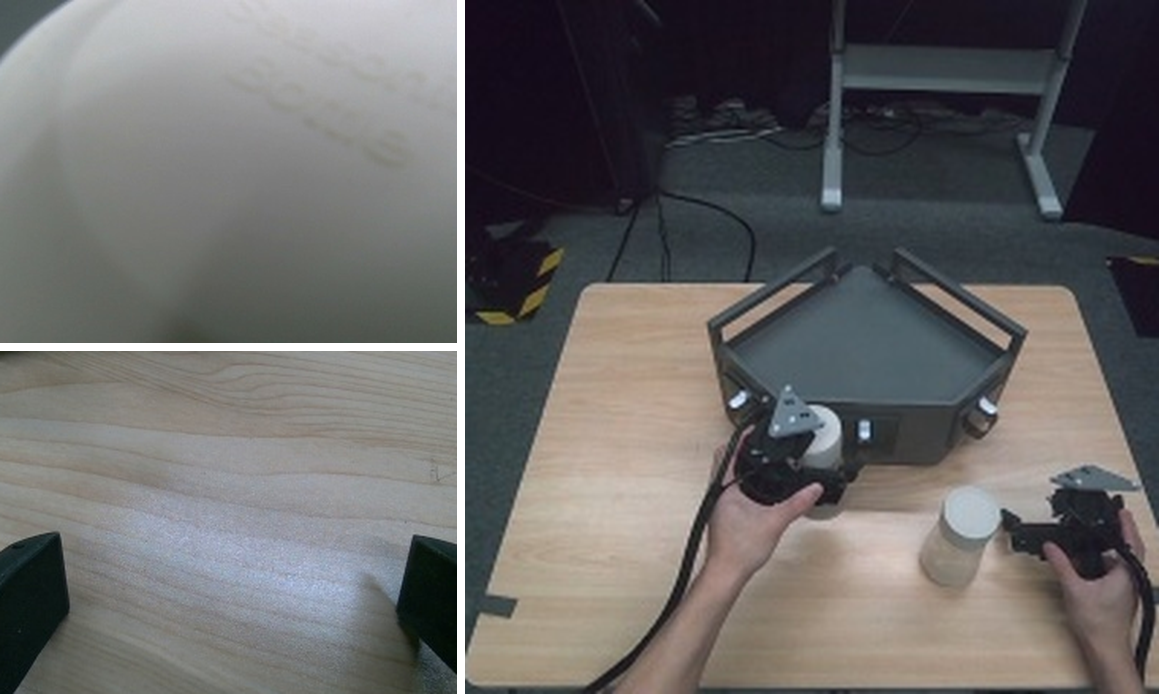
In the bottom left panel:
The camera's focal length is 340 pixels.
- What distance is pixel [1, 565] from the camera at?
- Close to 2.7 in.
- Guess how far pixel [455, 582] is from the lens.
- The depth is 3.0 in.
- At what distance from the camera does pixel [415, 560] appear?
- 3.5 in or so.
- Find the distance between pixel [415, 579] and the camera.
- 3.5 in or so.
